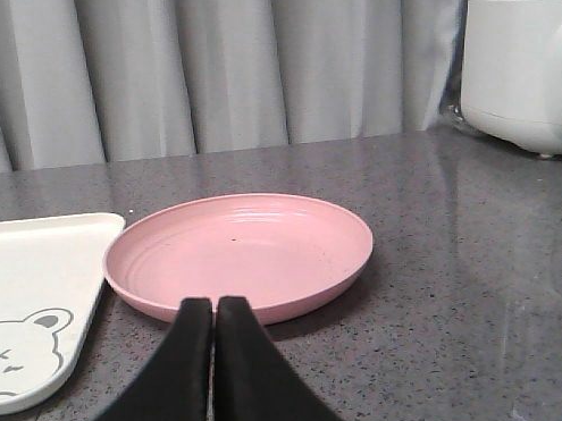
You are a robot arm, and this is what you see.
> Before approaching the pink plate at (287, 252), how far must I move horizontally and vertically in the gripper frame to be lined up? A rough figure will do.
6 centimetres to the right, then 13 centimetres down.
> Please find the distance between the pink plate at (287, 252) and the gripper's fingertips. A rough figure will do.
33 centimetres.
